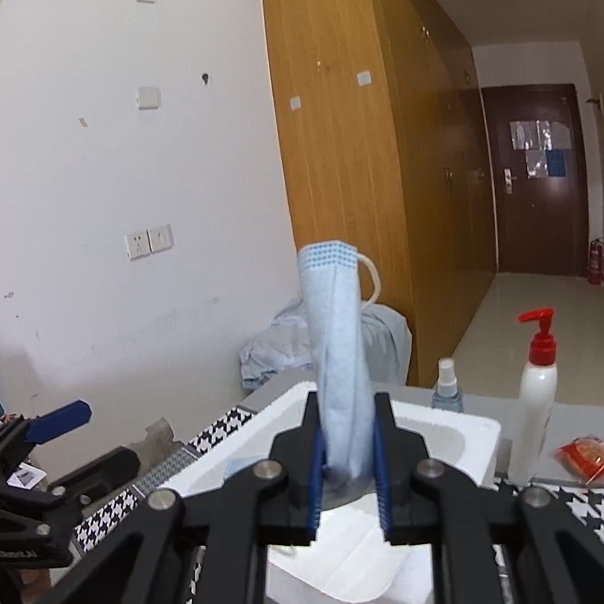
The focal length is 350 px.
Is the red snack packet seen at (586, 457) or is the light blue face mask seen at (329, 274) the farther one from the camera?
the red snack packet
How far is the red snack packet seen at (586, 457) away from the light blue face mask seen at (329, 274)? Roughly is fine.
around 38 cm
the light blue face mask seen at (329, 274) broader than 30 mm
no
